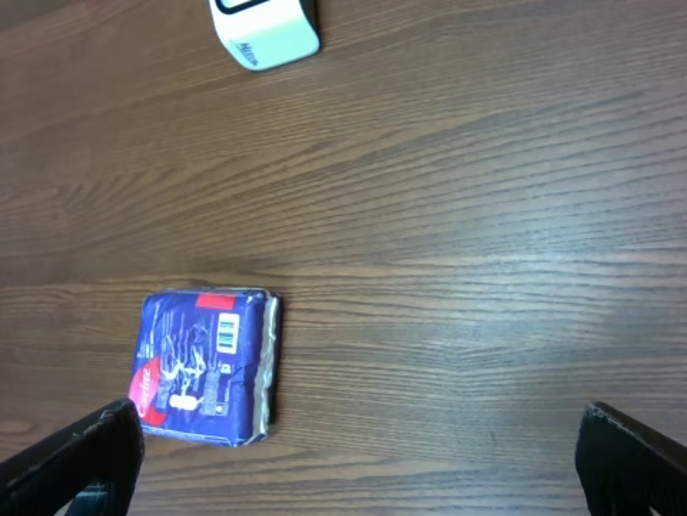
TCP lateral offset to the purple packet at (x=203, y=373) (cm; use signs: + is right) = -13
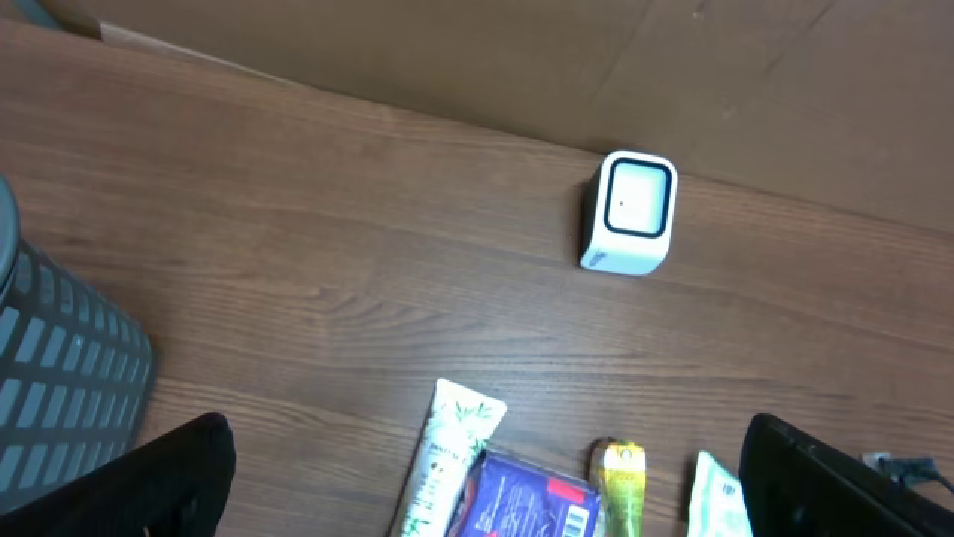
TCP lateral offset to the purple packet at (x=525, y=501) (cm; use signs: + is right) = +4
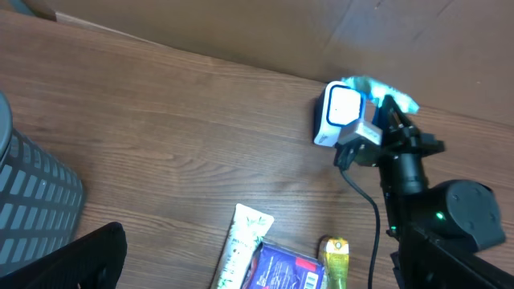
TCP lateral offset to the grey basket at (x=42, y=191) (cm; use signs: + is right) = -28
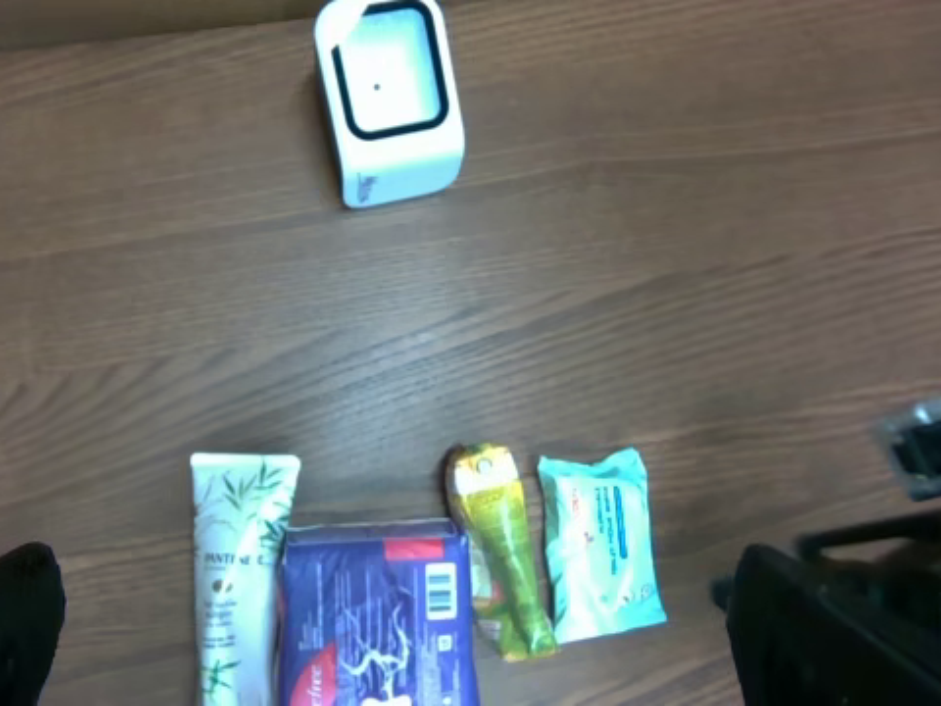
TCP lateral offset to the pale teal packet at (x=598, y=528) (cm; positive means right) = +15
